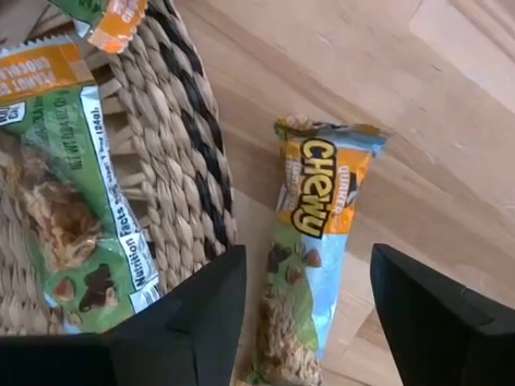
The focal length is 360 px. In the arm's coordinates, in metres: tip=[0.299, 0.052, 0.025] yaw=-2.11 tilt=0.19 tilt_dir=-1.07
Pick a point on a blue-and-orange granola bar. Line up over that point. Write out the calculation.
Blue-and-orange granola bar: at (308, 233)
Spot straight below the gripper: (292, 232)
Gap right in the image ≈ 0.006 m
Gap up in the image ≈ 0.000 m
Image right, in the arm's axes = (cos(yaw), sin(yaw)) = (cos(-2.11), sin(-2.11)) = (-0.513, -0.858)
Image up, in the arm's axes = (-sin(yaw), cos(yaw)) = (0.858, -0.513)
Move = gap right × image right + gap up × image up = 0.006 × (-0.513, -0.858) + 0.000 × (0.858, -0.513) = (-0.003, -0.005) m
Target = tip + move = (0.299, 0.052) + (-0.003, -0.005) = (0.296, 0.047) m
Length of the move = √((-0.003)² + (-0.005)²) = 0.006 m
Lined up before moving (within 0.02 m)? 0.006 < 0.02, so yes
